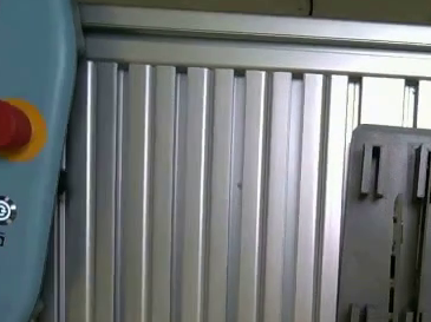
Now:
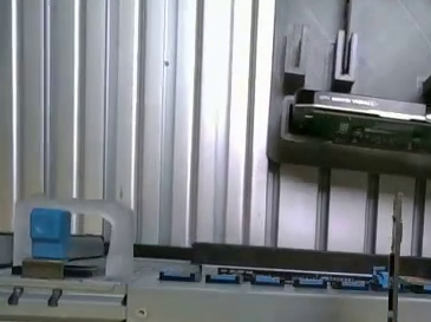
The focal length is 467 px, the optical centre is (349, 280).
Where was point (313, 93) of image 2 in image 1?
out of view
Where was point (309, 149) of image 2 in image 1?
out of view
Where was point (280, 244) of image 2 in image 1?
out of view
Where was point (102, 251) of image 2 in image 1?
out of view
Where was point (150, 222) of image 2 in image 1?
out of view
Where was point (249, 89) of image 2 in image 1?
out of view
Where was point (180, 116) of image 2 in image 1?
out of view
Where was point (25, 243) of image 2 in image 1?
out of view
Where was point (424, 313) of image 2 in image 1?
out of view
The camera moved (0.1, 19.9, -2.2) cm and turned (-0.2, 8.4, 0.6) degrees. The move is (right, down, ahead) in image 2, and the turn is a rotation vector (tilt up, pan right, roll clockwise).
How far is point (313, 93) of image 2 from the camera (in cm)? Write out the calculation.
Same point in image 1: out of view, so can't triangulate
Depth by eye ≈ 28.8 cm
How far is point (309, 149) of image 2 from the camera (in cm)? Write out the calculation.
Same point in image 1: out of view, so can't triangulate
Depth by eye ≈ 35.4 cm
